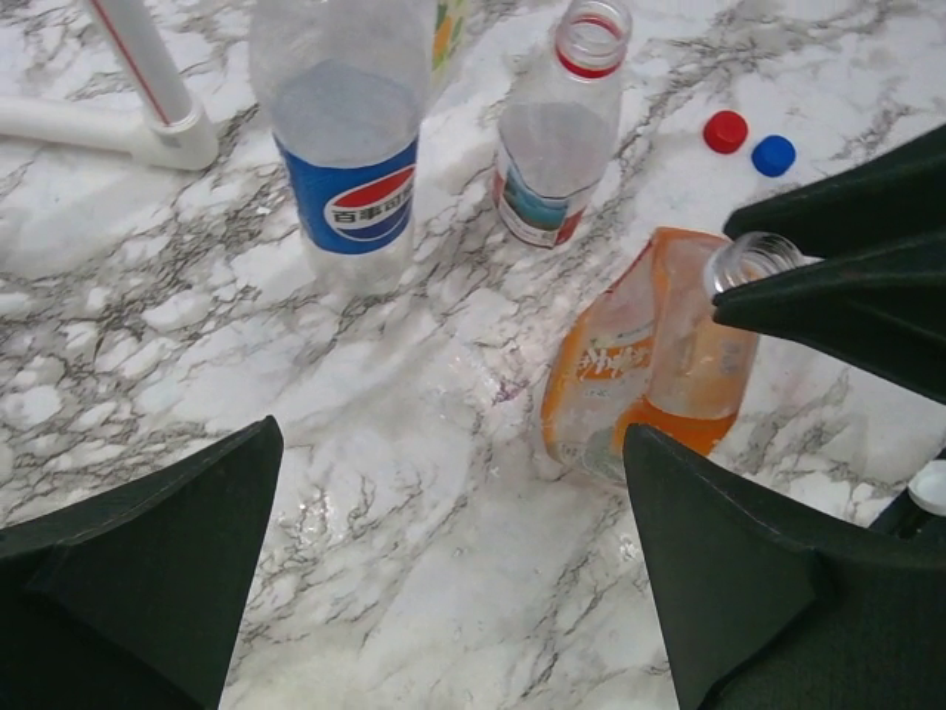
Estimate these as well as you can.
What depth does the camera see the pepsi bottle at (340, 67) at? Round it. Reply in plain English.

The depth is 19 cm.

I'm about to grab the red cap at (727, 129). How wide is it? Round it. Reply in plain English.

4 cm or so.

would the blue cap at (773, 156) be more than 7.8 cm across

No.

